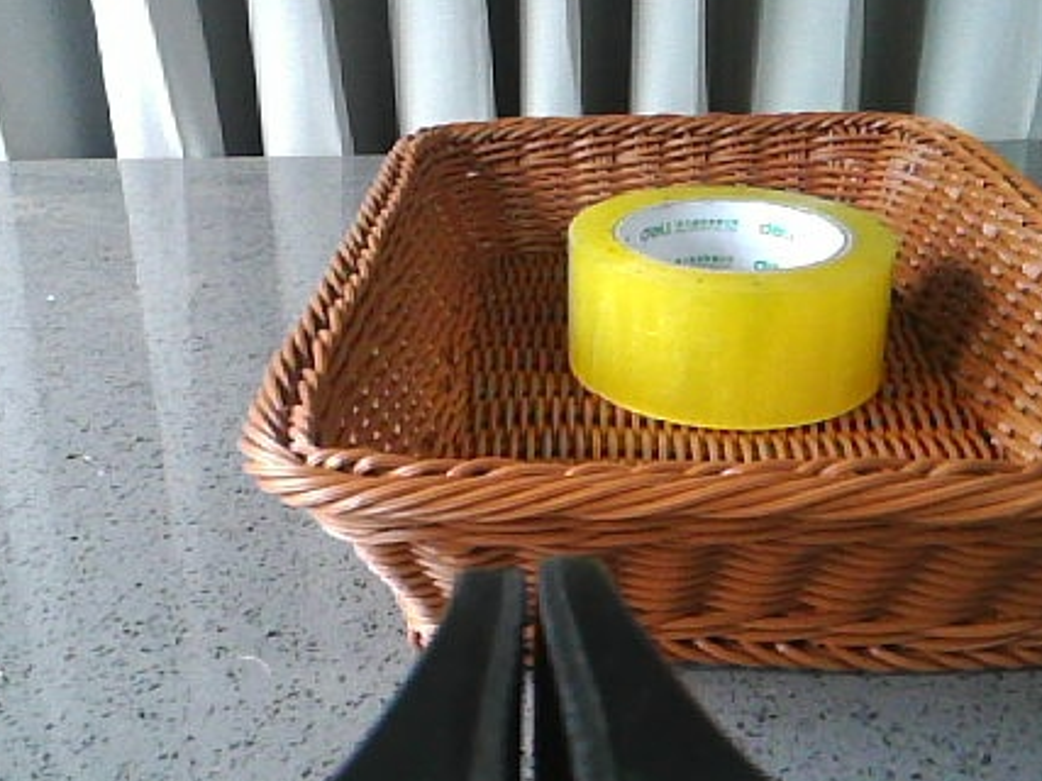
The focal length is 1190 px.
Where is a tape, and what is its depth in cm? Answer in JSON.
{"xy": [730, 306], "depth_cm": 36.9}
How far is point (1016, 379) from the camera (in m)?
0.381
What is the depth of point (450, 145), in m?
0.536
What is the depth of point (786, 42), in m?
0.752
